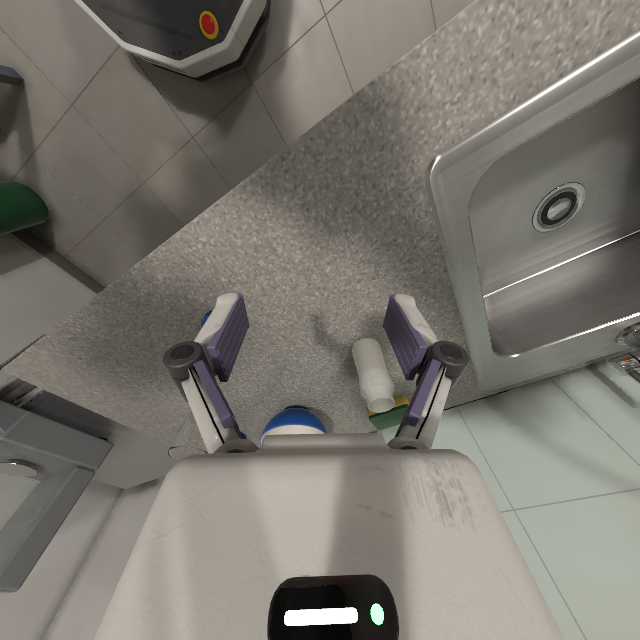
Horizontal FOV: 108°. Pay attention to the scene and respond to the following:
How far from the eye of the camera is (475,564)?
1.52 inches

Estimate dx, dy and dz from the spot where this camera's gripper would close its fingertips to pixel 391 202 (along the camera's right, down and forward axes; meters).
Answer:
(0.089, -0.140, 0.144)

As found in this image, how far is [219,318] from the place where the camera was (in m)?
0.111

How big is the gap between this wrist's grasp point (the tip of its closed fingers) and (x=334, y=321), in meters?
0.254

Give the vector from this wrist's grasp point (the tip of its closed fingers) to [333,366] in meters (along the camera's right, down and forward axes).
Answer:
(0.029, 0.096, 0.322)

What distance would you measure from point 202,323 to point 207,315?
17mm

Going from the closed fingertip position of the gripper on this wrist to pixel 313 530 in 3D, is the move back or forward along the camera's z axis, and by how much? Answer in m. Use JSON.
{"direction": "back", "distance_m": 0.095}

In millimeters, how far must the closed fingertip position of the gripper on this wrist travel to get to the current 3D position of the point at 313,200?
199

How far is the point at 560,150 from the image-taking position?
395mm

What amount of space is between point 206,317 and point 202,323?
0.049ft

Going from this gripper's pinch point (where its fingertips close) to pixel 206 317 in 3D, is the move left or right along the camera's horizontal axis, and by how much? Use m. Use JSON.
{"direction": "left", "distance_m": 0.174}

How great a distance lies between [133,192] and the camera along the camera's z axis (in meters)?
1.052

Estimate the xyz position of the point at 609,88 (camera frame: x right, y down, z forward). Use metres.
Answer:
(0.282, -0.225, 0.223)

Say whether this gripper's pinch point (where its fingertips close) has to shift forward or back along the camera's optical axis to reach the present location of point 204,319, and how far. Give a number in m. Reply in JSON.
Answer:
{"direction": "forward", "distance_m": 0.222}

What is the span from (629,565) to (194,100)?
5.195ft

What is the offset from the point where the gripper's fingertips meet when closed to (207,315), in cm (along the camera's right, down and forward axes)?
(-17.3, -0.4, 22.1)

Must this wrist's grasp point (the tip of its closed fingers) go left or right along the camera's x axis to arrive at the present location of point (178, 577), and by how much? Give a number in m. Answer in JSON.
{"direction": "left", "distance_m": 0.021}

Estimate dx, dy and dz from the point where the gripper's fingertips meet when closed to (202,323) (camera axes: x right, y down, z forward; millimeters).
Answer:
(-184, 9, 226)

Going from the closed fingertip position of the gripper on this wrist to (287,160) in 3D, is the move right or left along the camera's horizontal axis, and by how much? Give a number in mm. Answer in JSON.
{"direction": "left", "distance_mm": 34}

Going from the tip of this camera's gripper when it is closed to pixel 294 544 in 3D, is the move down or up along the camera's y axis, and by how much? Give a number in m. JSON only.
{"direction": "down", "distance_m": 0.042}
